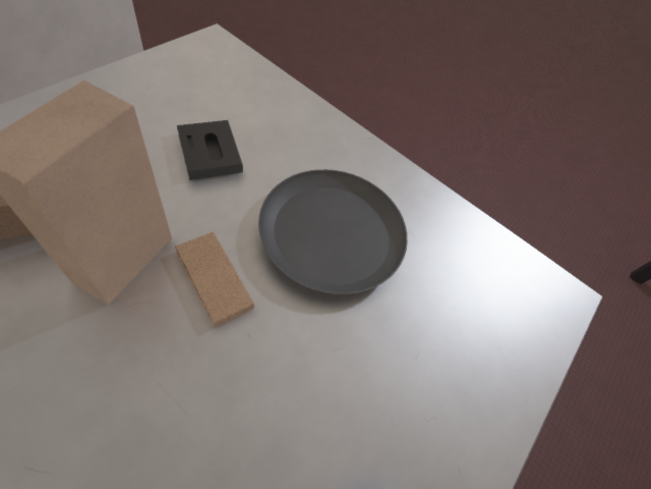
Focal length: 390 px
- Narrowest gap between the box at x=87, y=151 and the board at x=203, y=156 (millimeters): 77
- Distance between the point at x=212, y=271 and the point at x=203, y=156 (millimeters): 159
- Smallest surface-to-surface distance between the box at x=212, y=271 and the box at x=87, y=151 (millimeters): 14
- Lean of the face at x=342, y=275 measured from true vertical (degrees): 90
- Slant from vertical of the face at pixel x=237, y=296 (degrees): 90
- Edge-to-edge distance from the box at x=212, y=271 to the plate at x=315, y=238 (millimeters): 37
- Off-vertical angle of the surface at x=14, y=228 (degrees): 0
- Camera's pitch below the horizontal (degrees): 56
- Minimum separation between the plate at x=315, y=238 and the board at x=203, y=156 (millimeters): 54
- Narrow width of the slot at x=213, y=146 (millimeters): 16
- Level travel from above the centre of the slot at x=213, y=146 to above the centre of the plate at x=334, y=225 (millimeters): 186
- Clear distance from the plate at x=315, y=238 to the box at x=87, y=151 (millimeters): 93
